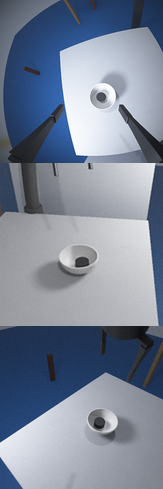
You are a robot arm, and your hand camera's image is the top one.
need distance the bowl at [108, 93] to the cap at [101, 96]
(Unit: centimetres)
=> In the real scene, the bowl at [108, 93] and the cap at [101, 96] are separated by 4.5 cm, point to point.
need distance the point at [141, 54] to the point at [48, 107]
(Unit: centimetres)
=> In the real scene, the point at [141, 54] and the point at [48, 107] are separated by 180.5 cm, point to point.
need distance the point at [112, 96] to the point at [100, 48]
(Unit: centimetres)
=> In the real scene, the point at [112, 96] and the point at [100, 48] are separated by 29.5 cm, point to point.
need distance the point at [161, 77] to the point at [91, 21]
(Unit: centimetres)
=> In the real scene, the point at [161, 77] and the point at [91, 21] are separated by 202.5 cm, point to point.
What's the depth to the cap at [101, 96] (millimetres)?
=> The cap at [101, 96] appears at a camera distance of 414 mm.
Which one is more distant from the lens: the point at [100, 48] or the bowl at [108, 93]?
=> In this photo, of the point at [100, 48] and the bowl at [108, 93], the more distant one is the point at [100, 48].
